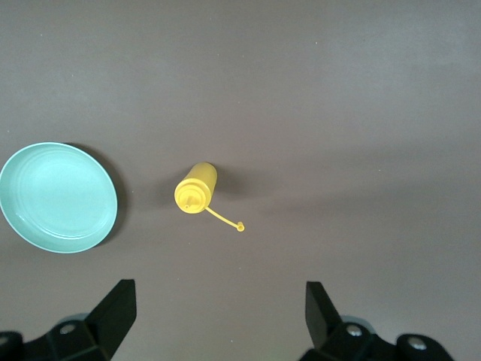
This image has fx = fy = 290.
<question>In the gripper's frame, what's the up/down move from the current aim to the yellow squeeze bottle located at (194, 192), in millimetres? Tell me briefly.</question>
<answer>Roughly 23 mm up.</answer>
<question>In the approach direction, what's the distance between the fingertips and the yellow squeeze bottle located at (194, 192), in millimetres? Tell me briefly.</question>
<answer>209 mm forward.</answer>
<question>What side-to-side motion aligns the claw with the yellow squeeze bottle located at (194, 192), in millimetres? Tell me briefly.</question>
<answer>Just about 48 mm left.</answer>
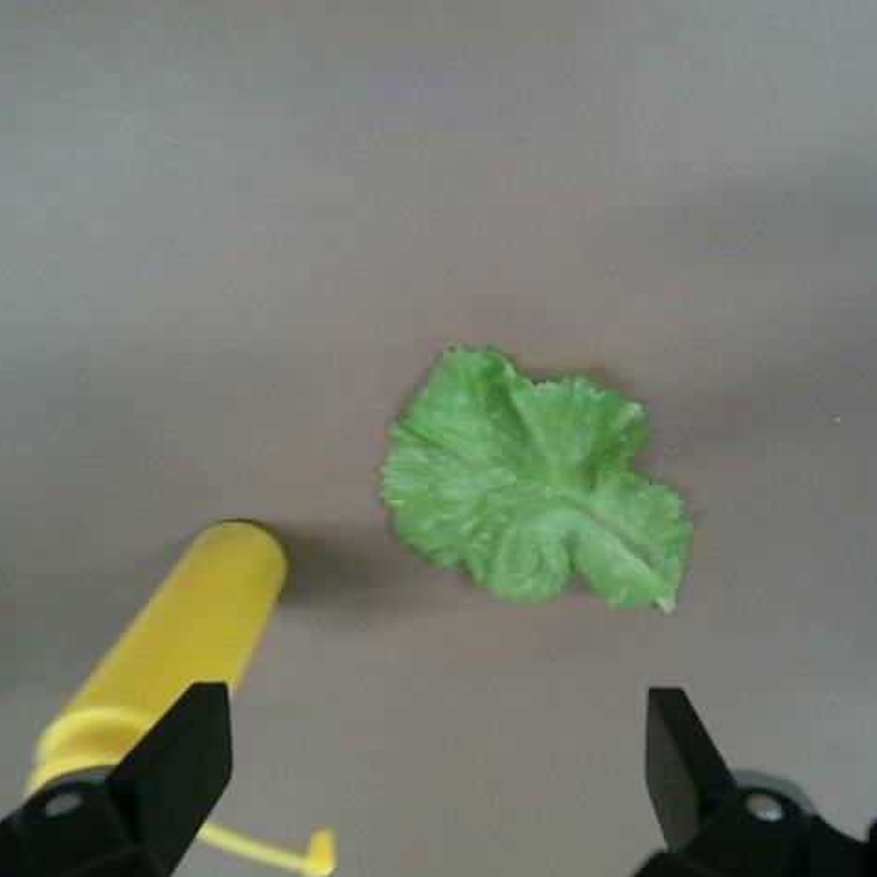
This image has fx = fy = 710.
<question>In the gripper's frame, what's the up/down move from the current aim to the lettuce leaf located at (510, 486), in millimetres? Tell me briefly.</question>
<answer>Roughly 21 mm up.</answer>
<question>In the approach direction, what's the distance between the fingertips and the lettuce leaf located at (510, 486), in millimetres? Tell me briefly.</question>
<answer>170 mm forward.</answer>
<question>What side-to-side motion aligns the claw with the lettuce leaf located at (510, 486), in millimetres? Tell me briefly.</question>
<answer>Just about 21 mm right.</answer>
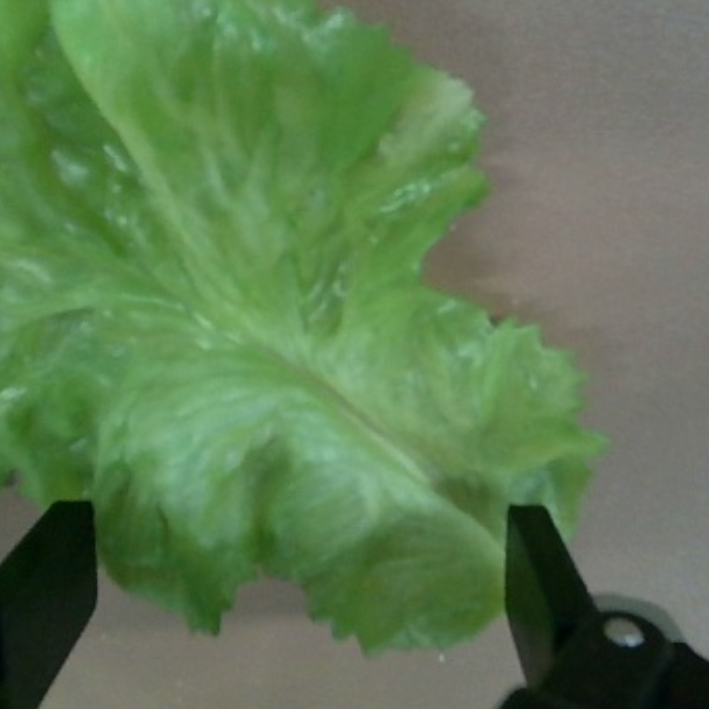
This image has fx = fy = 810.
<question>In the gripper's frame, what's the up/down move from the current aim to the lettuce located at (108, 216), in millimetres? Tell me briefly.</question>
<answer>Roughly 67 mm up.</answer>
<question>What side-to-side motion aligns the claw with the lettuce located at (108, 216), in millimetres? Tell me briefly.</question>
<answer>Just about 29 mm left.</answer>
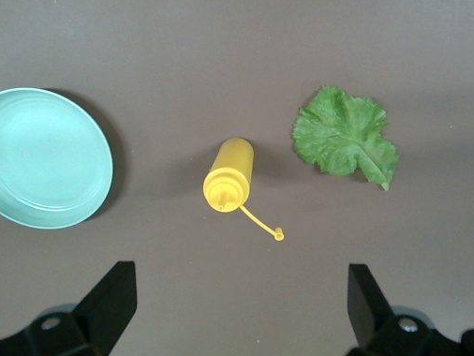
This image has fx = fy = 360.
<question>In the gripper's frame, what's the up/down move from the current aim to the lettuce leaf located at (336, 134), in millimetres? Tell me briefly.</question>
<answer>Roughly 29 mm up.</answer>
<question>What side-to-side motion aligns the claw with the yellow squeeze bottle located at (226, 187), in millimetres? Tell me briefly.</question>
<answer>Just about 30 mm left.</answer>
